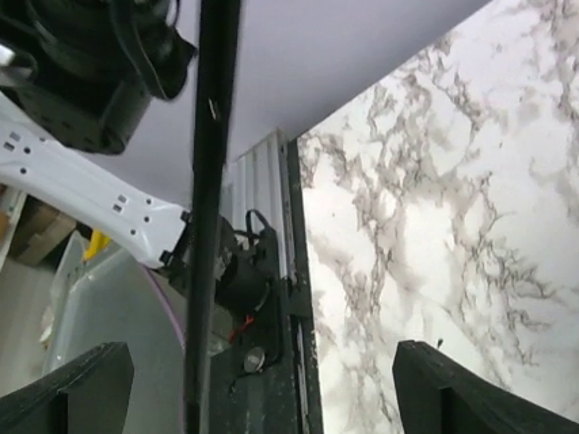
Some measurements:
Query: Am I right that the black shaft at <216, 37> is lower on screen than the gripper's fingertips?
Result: no
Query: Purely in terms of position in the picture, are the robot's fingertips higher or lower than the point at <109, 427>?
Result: higher
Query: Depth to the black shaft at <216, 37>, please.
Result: 10.4 cm
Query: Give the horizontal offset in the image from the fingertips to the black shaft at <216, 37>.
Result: 0.7 cm left
